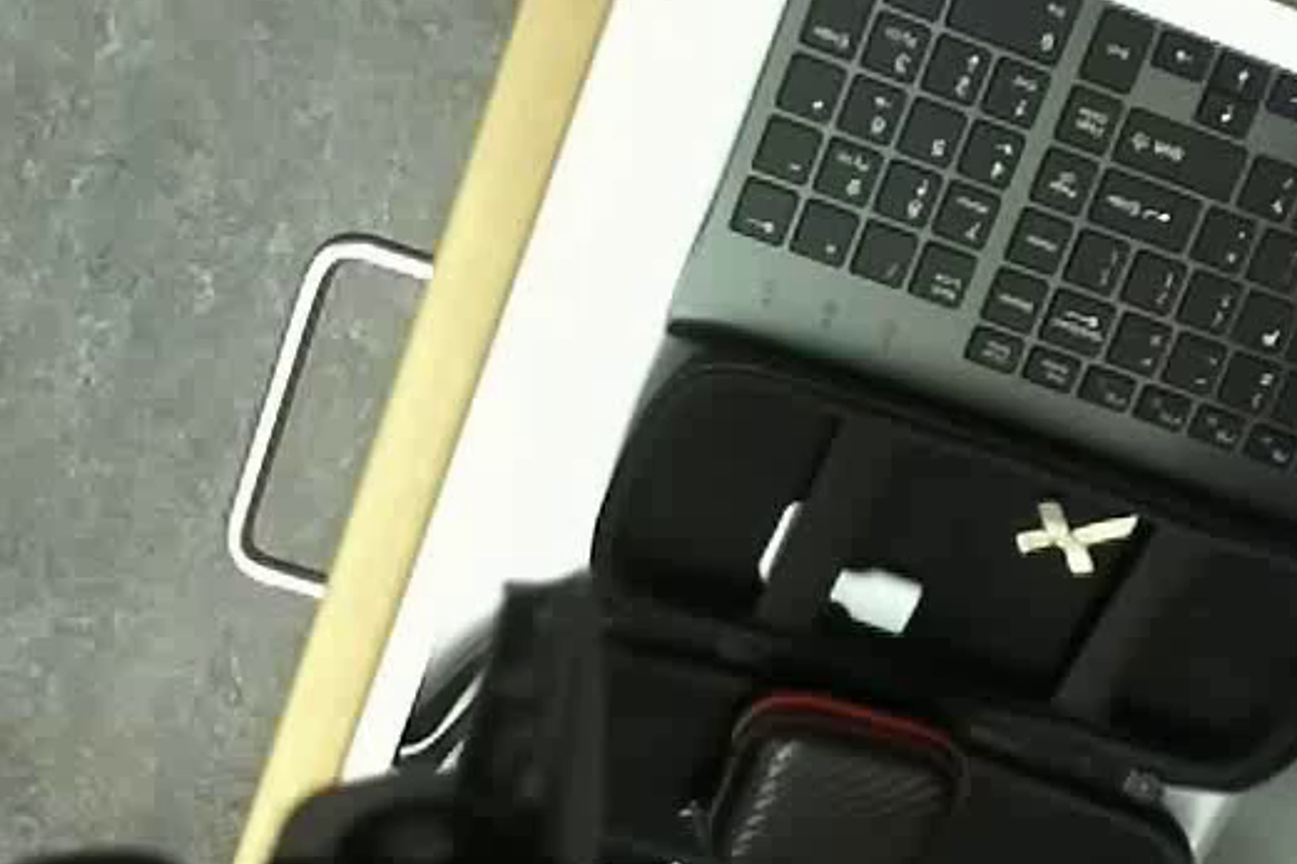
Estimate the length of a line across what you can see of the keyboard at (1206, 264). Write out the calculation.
True size ≈ 11.1 cm
Endpoints: (1143, 426), (1284, 69)
Size in the image = √((1284 - 1143)² + (426 - 69)²) = 384 px
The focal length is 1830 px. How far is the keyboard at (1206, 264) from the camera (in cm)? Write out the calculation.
Depth = focal length × true size / size in the image = 1830 × 11.1 / 384 = 52.9 cm
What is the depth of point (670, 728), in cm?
56.9
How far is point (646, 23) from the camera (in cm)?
49.2
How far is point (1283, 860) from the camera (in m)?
0.604
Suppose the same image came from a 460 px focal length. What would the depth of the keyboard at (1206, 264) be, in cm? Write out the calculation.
Depth = focal length × true size / size in the image = 460 × 11.1 / 384 = 13.3 cm
